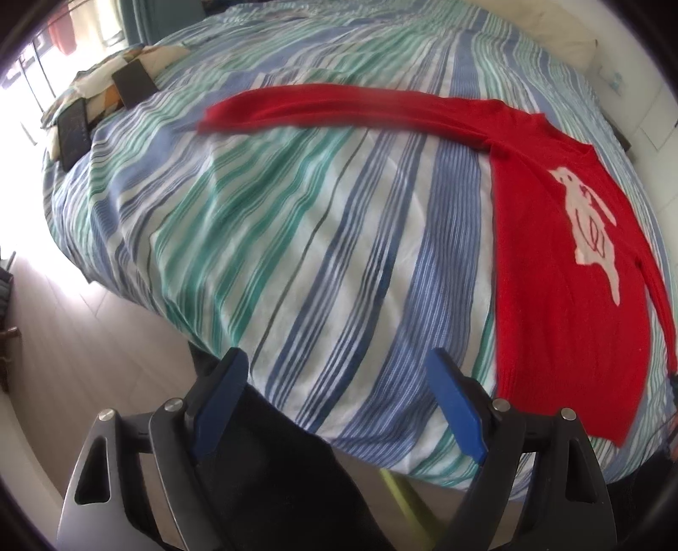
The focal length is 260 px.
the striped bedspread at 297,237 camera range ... 17 cm.
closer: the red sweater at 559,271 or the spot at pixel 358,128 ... The red sweater at 559,271.
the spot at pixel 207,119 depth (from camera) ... 23 cm.
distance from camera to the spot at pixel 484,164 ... 23 cm.
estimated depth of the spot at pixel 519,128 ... 26 cm.
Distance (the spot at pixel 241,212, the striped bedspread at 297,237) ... 4 cm.
